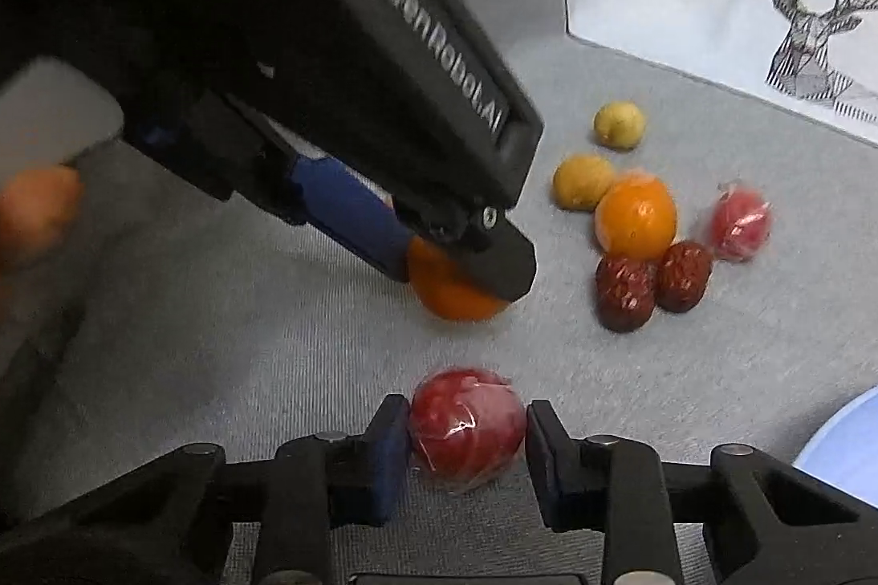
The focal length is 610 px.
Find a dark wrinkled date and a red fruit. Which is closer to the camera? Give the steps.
Dark wrinkled date: pixel (623, 282), depth ≈ 21.2 cm
Red fruit: pixel (467, 427), depth ≈ 13.4 cm
Depths: 13.4 < 21.2
Closer: red fruit
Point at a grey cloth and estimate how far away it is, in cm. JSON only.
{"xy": [204, 322], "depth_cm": 22.3}
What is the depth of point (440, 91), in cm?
8.6
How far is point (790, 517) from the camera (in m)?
0.074
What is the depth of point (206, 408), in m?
0.192
